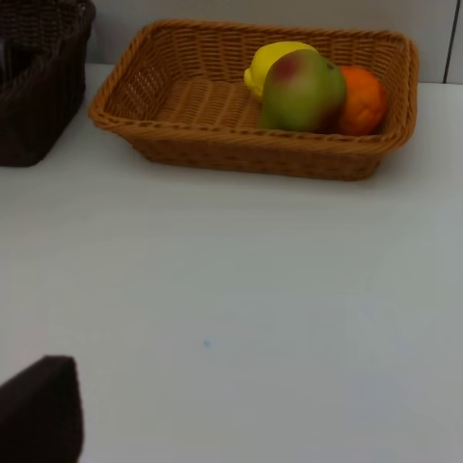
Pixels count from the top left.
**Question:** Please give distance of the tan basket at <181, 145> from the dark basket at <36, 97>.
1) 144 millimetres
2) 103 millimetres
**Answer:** 1

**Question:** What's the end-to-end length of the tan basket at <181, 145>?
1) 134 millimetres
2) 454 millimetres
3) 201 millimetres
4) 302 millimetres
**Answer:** 4

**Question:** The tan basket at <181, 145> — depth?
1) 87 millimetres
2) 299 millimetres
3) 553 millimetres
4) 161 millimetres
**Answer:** 3

